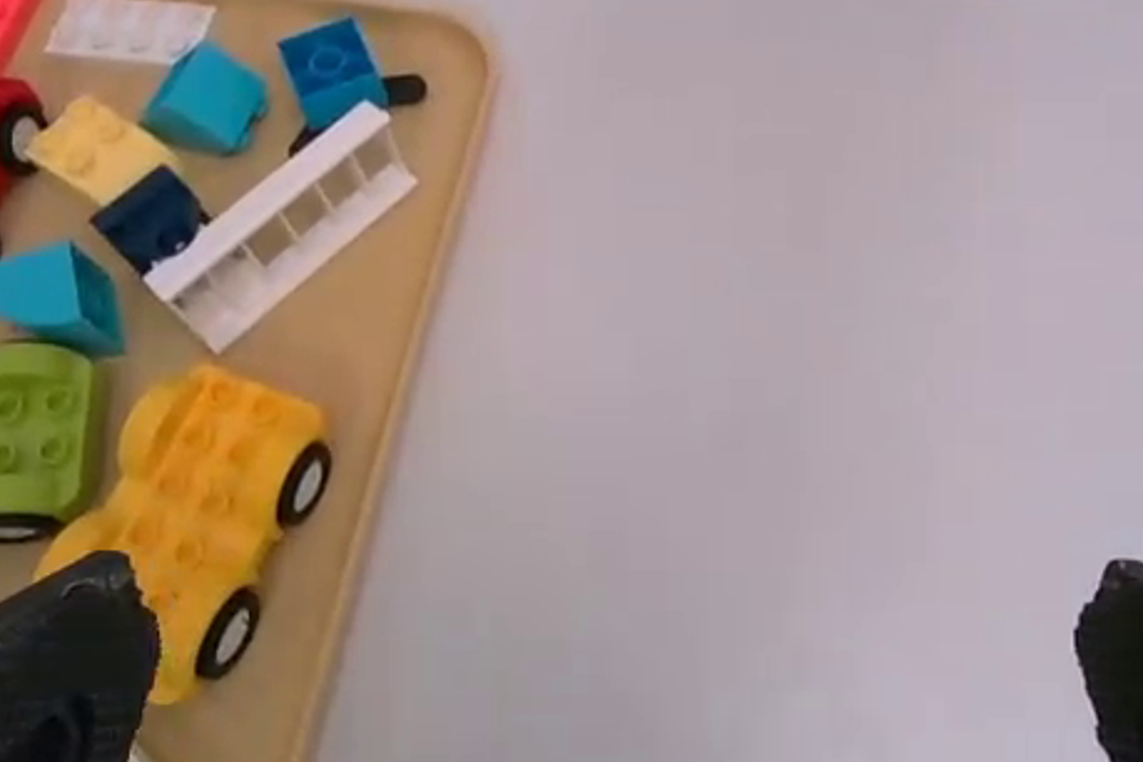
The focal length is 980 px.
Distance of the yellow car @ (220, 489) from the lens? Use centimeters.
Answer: Somewhere near 30.2 cm.
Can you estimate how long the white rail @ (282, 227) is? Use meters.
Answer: 0.096 m, roughly.
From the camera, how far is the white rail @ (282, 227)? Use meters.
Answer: Depth: 0.340 m.
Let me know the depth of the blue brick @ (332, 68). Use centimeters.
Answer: It's roughly 37.7 cm from the lens.
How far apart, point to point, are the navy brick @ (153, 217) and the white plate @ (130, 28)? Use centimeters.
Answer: Approximately 11.4 cm.
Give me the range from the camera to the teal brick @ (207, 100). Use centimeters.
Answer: I'd say 36.5 cm.
